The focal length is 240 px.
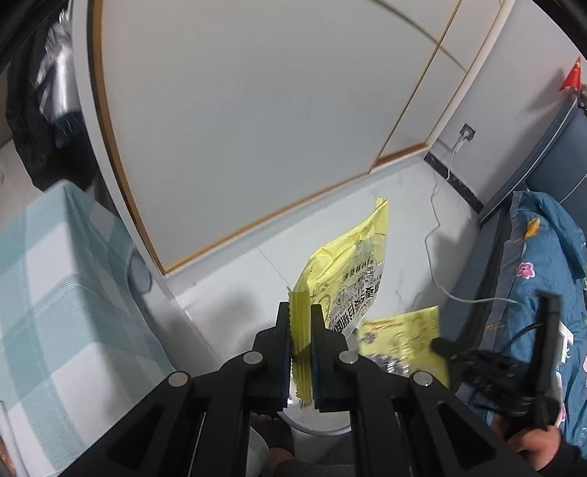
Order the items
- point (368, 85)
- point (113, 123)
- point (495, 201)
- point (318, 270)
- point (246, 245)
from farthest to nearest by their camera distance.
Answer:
point (495, 201)
point (246, 245)
point (368, 85)
point (113, 123)
point (318, 270)

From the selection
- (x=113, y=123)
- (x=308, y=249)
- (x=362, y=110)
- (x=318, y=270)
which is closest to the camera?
(x=318, y=270)

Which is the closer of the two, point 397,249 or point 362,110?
point 362,110

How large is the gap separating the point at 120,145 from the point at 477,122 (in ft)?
5.117

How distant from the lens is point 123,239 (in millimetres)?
373

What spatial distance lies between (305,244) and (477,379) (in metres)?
0.653

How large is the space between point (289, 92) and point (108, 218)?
1.207 feet

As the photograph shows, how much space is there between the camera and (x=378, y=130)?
660mm

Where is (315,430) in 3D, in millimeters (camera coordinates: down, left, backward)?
(292, -32, -281)

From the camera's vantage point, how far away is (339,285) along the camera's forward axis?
0.130 meters

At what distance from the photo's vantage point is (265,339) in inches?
3.40

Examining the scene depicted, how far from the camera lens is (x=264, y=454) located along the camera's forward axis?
0.233 meters

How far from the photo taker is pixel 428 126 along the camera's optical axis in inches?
40.07

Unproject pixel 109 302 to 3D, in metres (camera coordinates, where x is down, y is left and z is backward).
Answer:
(0.068, 0.209, -0.205)

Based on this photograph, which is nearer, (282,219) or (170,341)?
(170,341)

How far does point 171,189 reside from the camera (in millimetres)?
333

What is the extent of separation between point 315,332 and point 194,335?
559 millimetres

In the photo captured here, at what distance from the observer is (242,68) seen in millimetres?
251

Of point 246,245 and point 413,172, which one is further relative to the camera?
point 413,172

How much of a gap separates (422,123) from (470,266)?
0.671 meters

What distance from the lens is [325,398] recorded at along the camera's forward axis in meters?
0.059

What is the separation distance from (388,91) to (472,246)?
93.5 cm

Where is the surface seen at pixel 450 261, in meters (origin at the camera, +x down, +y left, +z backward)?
(0.091, -0.684, -0.883)
